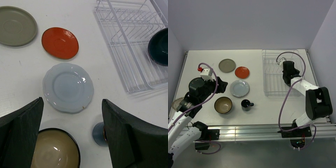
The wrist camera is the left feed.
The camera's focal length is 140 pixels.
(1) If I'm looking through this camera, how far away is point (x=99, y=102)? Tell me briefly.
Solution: About 42.8 centimetres.
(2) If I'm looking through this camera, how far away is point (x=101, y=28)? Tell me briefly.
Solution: About 54.6 centimetres.
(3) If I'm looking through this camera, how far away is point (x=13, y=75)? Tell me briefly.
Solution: About 36.2 centimetres.
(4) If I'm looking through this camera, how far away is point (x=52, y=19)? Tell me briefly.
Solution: About 47.8 centimetres.
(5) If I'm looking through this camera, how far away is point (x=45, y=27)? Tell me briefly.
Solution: About 45.4 centimetres.
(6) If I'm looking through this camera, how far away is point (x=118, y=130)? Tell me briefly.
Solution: About 9.3 centimetres.
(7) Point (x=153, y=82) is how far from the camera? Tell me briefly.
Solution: I'd say 54.3 centimetres.
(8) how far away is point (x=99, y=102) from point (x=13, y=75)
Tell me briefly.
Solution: I'd say 26.0 centimetres.
